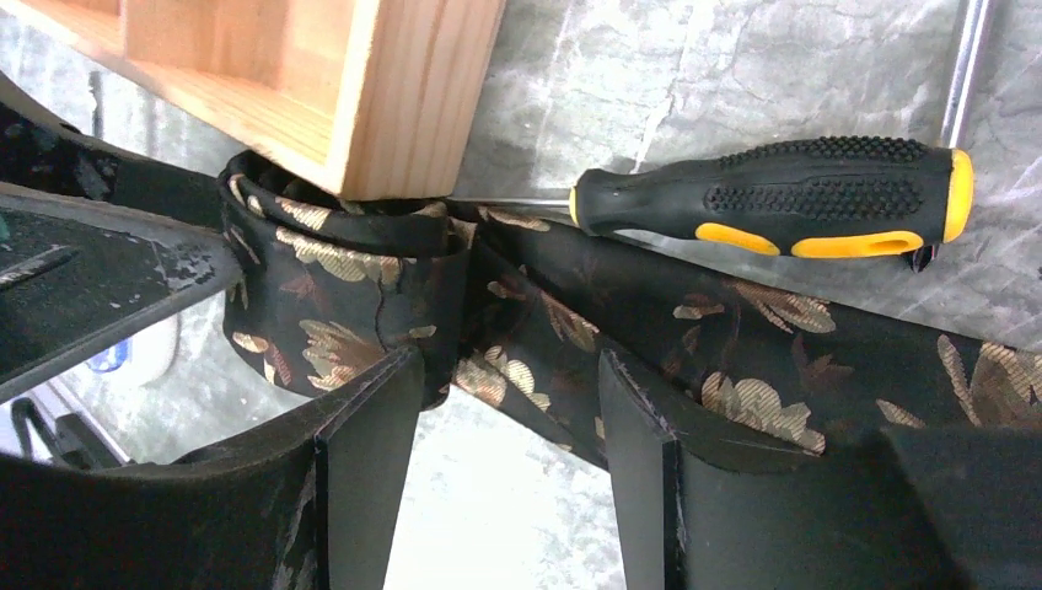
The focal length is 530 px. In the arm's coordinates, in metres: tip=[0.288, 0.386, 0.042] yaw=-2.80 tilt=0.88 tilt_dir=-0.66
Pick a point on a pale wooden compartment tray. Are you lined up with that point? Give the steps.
Pale wooden compartment tray: at (284, 89)
Where the gripper would land if lowered vertically: (534, 349)
Gap right in the image ≈ -0.118 m
Gap up in the image ≈ 0.087 m
Image right, in the arm's axes = (cos(yaw), sin(yaw)) = (cos(-2.80), sin(-2.80)) = (-0.942, -0.335)
Image up, in the arm's axes = (-sin(yaw), cos(yaw)) = (0.335, -0.942)
Move = gap right × image right + gap up × image up = -0.118 × (-0.942, -0.335) + 0.087 × (0.335, -0.942) = (0.140, -0.042) m
New position = tip + move = (0.288, 0.386) + (0.140, -0.042) = (0.428, 0.344) m
Length of the move = √(0.140² + (-0.042)²) = 0.146 m
Lined up (within 0.02 m)? 0.146 ≥ 0.02, so no
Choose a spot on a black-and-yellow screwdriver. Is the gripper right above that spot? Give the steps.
Black-and-yellow screwdriver: at (830, 197)
Where the gripper would land if lowered vertically: (534, 349)
Gap right in the image ≈ 0.075 m
Gap up in the image ≈ 0.044 m
Image right, in the arm's axes = (cos(yaw), sin(yaw)) = (cos(-2.80), sin(-2.80)) = (-0.942, -0.335)
Image up, in the arm's axes = (-sin(yaw), cos(yaw)) = (0.335, -0.942)
Move = gap right × image right + gap up × image up = 0.075 × (-0.942, -0.335) + 0.044 × (0.335, -0.942) = (-0.056, -0.067) m
New position = tip + move = (0.288, 0.386) + (-0.056, -0.067) = (0.232, 0.319) m
Length of the move = √((-0.056)² + (-0.067)²) = 0.087 m
Lined up (within 0.02 m)? 0.087 ≥ 0.02, so no
